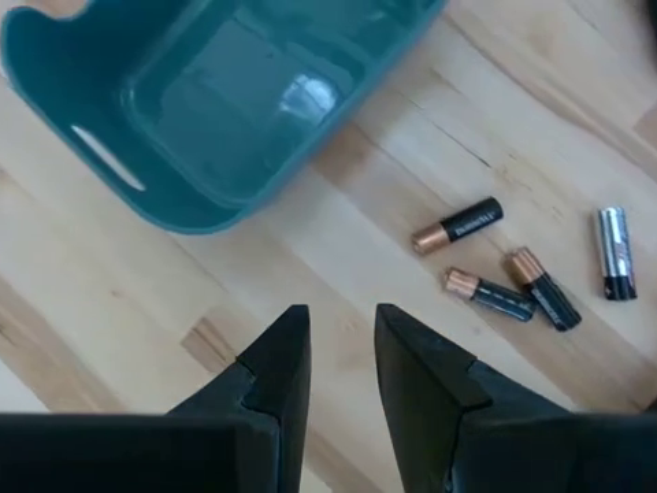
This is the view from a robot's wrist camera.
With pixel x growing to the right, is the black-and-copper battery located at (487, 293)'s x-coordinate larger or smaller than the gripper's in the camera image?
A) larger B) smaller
A) larger
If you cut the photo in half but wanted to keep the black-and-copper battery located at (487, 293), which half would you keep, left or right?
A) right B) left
A) right
